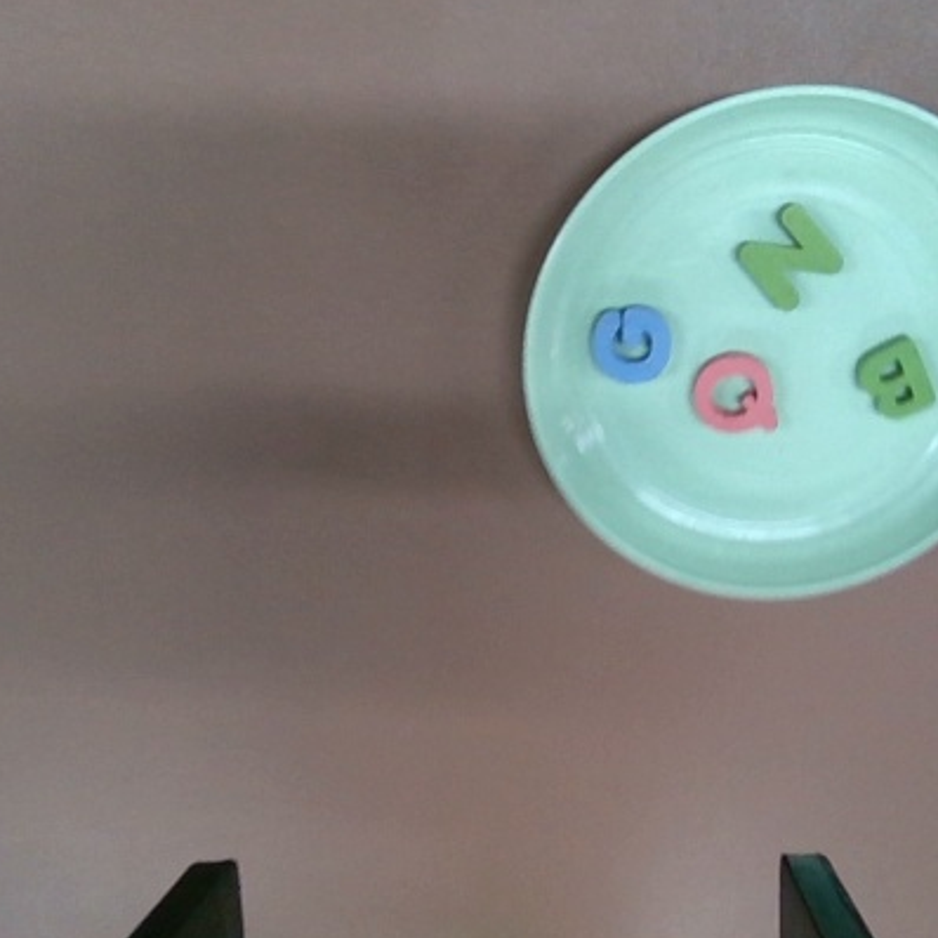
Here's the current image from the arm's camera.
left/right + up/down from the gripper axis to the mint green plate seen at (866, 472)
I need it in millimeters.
137 mm right, 63 mm up
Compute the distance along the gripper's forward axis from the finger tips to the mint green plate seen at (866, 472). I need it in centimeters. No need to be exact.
23 cm
